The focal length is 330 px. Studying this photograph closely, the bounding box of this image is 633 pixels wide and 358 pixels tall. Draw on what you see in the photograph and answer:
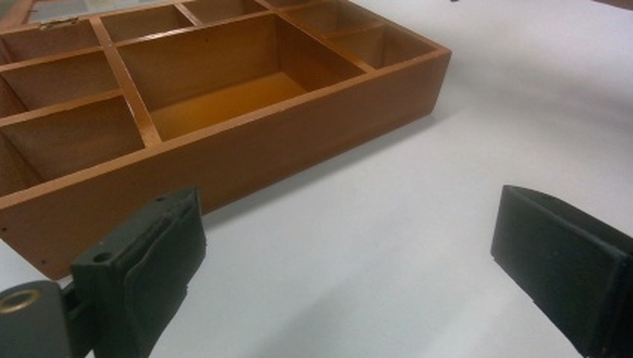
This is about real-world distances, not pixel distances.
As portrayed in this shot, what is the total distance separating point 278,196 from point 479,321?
4.81 inches

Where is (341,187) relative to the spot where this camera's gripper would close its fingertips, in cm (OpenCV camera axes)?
(0.6, -0.3, 8.8)

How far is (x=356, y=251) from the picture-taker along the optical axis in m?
0.17

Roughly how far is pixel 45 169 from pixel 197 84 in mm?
120

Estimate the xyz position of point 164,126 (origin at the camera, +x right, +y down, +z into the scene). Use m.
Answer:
(-0.111, -0.039, 0.237)

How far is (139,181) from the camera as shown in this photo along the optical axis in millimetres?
148

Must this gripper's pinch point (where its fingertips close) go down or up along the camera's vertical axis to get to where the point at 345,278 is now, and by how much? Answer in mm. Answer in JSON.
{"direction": "down", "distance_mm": 42}

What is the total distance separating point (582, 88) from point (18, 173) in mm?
412

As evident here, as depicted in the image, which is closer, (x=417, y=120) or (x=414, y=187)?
(x=414, y=187)

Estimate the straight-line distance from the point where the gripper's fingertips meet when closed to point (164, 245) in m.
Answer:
0.06

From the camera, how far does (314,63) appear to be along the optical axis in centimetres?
24.5

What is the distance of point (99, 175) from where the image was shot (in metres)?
0.14

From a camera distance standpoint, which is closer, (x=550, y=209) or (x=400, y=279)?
(x=550, y=209)

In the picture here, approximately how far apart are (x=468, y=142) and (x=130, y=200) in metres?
0.22

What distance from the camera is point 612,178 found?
0.692 feet

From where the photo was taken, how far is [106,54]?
0.21 m

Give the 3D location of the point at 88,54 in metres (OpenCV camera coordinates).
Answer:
(-0.148, -0.081, 0.209)

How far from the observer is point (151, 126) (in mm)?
158

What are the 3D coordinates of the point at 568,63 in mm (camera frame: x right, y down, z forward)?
(250, -116, 320)

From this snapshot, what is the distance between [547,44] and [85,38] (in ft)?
1.45

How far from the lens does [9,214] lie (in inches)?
4.91

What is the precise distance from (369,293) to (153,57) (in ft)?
0.71

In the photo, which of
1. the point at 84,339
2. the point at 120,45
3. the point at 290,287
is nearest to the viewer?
the point at 84,339

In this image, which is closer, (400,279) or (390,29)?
(400,279)

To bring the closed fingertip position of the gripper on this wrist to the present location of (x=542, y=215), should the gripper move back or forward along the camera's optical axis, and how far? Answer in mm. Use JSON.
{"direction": "back", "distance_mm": 39}

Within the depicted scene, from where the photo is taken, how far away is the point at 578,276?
0.217 feet

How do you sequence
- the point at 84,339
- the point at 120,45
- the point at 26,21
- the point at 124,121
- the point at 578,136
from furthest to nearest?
the point at 26,21, the point at 578,136, the point at 120,45, the point at 124,121, the point at 84,339
